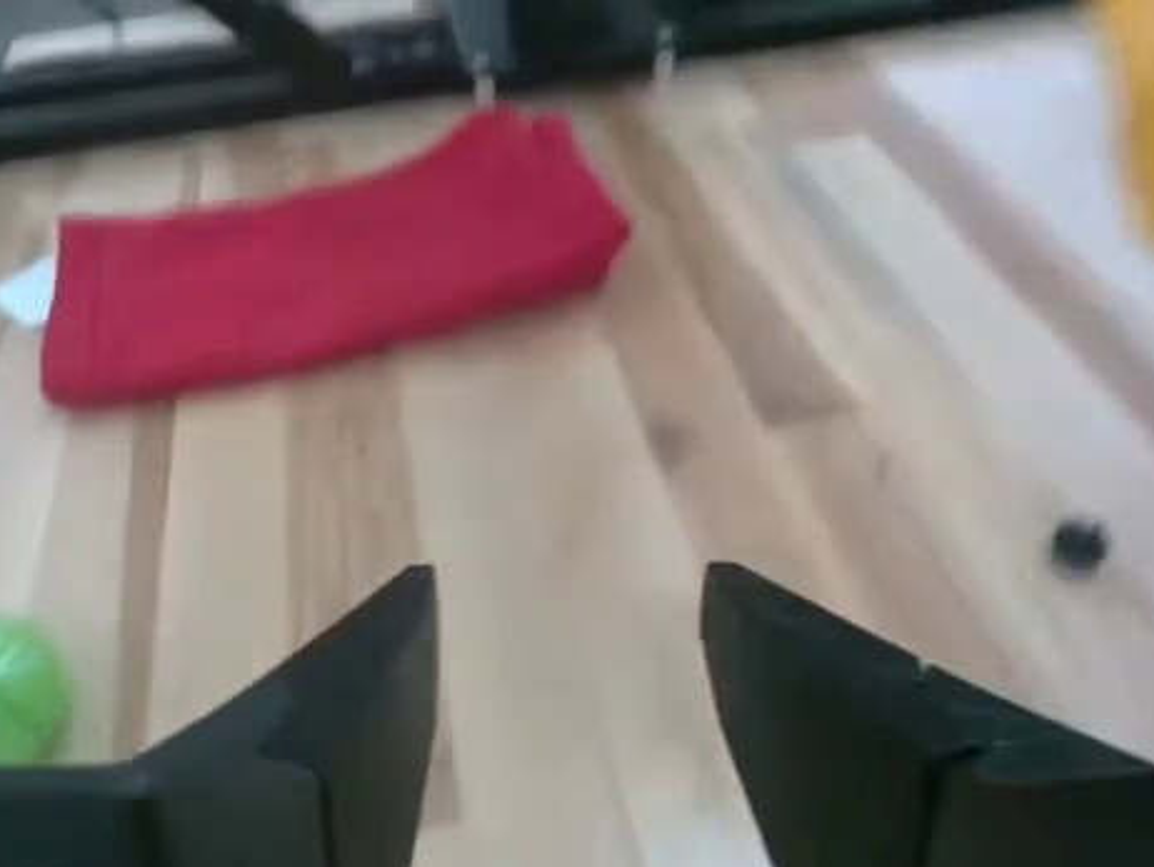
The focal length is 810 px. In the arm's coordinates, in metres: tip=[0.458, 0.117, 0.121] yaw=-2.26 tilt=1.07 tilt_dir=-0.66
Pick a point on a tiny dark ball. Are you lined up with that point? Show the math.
Tiny dark ball: pixel (1077, 535)
Where the gripper would land if it went straight down: (559, 860)
Offset right in the picture ≈ 0.167 m
Offset up in the picture ≈ 0.090 m
Picture right, in the arm's axes = (cos(yaw), sin(yaw)) = (cos(-2.26), sin(-2.26)) = (-0.636, -0.772)
Picture up, in the arm's axes = (-sin(yaw), cos(yaw)) = (0.772, -0.636)
Move = offset right * picture right + offset up * picture up = 0.167 * (-0.636, -0.772) + 0.090 * (0.772, -0.636) = (-0.037, -0.186) m
Target = tip + move = (0.458, 0.117) + (-0.037, -0.186) = (0.421, -0.069) m
Length of the move = sqrt((-0.037)^2 + (-0.186)^2) = 0.190 m
Lined up (within 0.02 m)? 0.190 >= 0.02, so no
